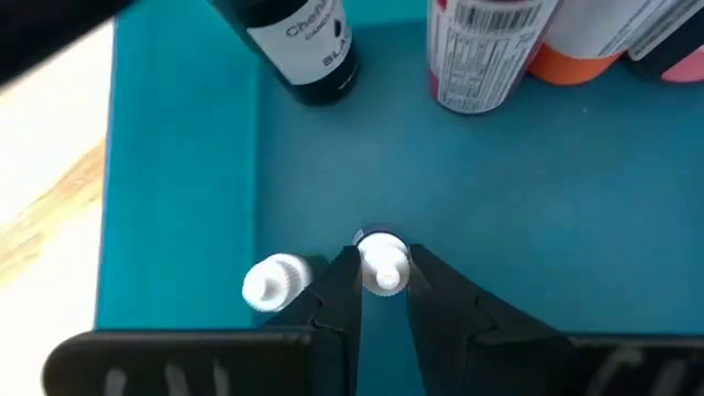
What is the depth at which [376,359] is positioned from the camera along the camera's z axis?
13.6 centimetres

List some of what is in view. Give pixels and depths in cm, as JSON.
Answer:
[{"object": "tray", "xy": [176, 220], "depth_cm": 10.8}]

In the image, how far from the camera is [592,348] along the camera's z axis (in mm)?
34

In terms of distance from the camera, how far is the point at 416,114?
0.143 m

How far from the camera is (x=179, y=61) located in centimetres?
11.2

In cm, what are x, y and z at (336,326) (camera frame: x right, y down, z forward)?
(-0.3, 2.1, 6.1)

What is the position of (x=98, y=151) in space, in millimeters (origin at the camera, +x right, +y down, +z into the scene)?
(-125, -25, 172)

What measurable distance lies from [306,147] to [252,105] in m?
0.031

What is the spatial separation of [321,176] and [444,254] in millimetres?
58

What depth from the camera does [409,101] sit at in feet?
0.473

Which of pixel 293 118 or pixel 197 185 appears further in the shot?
pixel 293 118

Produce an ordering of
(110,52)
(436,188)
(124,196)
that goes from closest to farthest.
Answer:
(124,196)
(436,188)
(110,52)

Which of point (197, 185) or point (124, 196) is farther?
point (197, 185)

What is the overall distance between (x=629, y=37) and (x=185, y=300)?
15.4 centimetres

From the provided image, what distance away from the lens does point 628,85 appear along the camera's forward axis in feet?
0.424

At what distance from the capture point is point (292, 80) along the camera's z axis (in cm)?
12.7

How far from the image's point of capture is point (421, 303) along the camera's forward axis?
8.3 centimetres

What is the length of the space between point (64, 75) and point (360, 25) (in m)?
0.155
